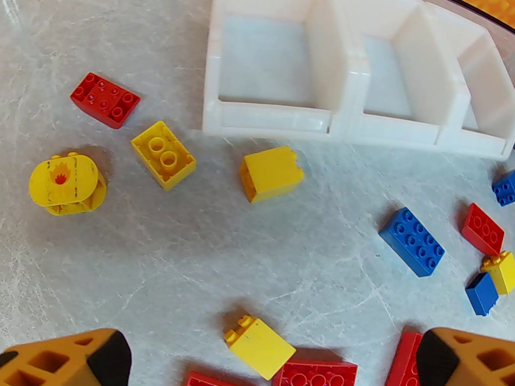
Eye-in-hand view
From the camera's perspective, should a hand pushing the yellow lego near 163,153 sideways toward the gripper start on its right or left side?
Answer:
Left.
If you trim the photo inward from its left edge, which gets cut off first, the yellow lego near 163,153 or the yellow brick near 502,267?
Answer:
The yellow lego.
